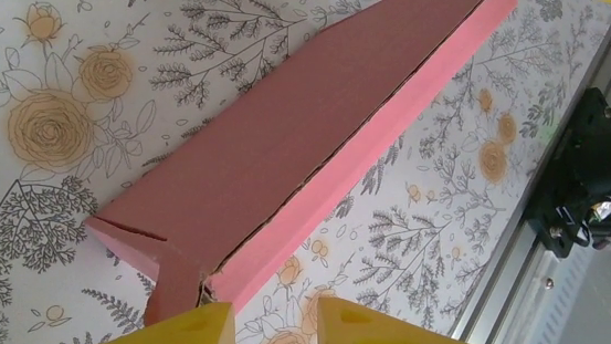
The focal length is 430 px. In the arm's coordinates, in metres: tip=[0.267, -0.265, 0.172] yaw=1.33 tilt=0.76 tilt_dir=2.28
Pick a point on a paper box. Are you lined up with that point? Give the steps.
Paper box: at (307, 116)
Where the gripper would land, going straight down: (225, 301)
Error right in the picture ≈ 0.042 m
Error up in the picture ≈ 0.060 m
Picture right, in the arm's axes = (cos(yaw), sin(yaw)) = (cos(1.33), sin(1.33)) = (0.238, 0.971)
Picture up, in the arm's axes = (-sin(yaw), cos(yaw)) = (-0.971, 0.238)
Move = error right × picture right + error up × picture up = 0.042 × (0.238, 0.971) + 0.060 × (-0.971, 0.238) = (-0.048, 0.055) m
Target = tip + move = (0.267, -0.265) + (-0.048, 0.055) = (0.219, -0.210) m
Length of the move = √((-0.048)² + 0.055²) = 0.073 m
Lined up (within 0.02 m)? 0.073 ≥ 0.02, so no
